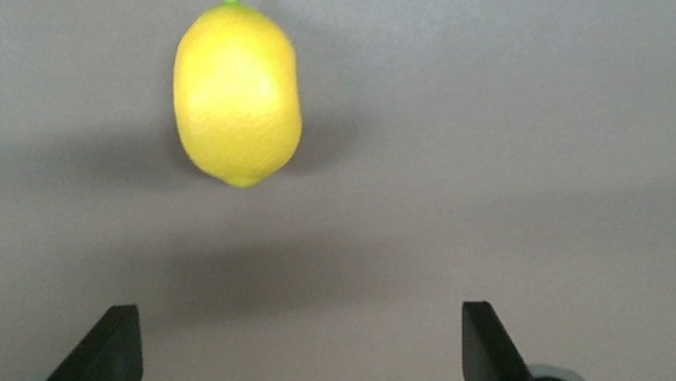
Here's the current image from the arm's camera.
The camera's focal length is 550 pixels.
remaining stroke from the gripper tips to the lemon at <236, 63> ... 8.0 cm.
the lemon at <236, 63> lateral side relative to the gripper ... Left.
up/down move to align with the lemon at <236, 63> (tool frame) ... Up by 7.2 cm.
